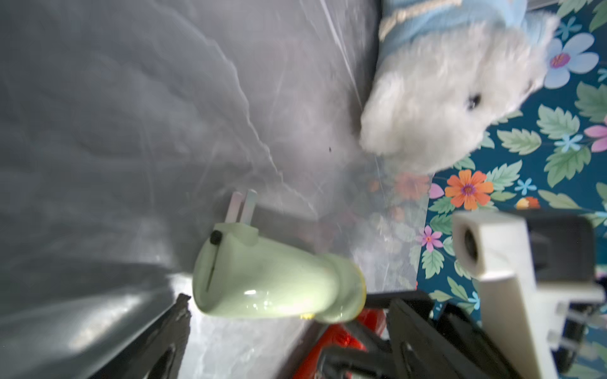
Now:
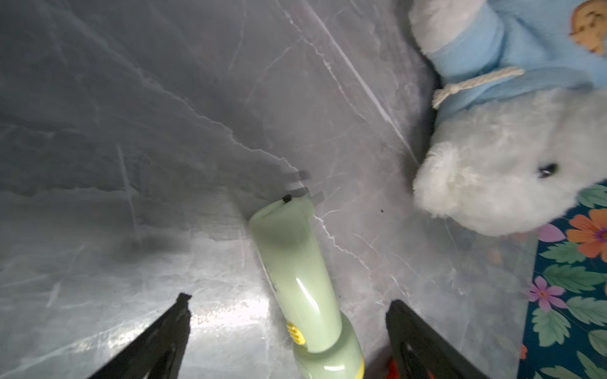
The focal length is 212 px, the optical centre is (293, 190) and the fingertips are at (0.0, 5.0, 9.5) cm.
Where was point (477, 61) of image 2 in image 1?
out of view
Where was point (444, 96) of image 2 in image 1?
[390, 25]
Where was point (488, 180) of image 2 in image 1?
[428, 111]
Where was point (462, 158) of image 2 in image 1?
[407, 89]
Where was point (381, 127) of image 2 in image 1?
[331, 48]
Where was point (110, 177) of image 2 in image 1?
out of view
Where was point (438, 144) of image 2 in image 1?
[386, 74]
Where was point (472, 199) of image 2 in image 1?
[413, 132]
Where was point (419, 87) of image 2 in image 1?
[365, 17]
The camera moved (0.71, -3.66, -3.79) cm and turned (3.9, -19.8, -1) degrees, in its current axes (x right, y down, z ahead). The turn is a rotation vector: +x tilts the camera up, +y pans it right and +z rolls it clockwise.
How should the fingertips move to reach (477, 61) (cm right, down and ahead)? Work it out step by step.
In image 1: out of view, so can't triangulate
Estimated depth ≈ 15.8 cm
Right of the camera ≈ 13.8 cm
Down from the camera ≈ -9.1 cm
From the fingertips = (right, down, depth) − fingertips = (13.8, -9.1, 15.8) − (0.0, 5.0, 9.5) = (13.8, -14.1, 6.3) cm
If I closed now, would that point be between the fingertips? no
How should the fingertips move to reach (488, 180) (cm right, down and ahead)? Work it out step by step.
In image 1: (428, 111)
Lens distortion: small
Without the rotation = (428, 111) rotated by (-3.9, 19.8, 1) degrees = (562, 105)
Disparity in y = 105 − 180 = -75 px
Pixels from centre = 105 − 190 = -85 px
Depth = (focal length × move down − pixels from centre × move ahead) ÷ disparity = (212 × (-3.66) − (-85) × (-3.79)) ÷ (-75) = (-775.92 − 322.15) ÷ (-75) = -1098.07 ÷ (-75) = 14.6 cm
Right of the camera = (x − centre x) × depth ÷ focal length = (488 − 293) × 14.6 ÷ 212 = 13.4 cm
Down from the camera = (y − centre y) × depth ÷ focal length = (180 − 190) × 14.6 ÷ 212 = -0.7 cm
From the fingertips = (right, down, depth) − fingertips = (13.4, -0.7, 14.6) − (0.0, 5.0, 9.5) = (13.4, -5.7, 5.1) cm
If I closed now, would that point be between the fingertips? no
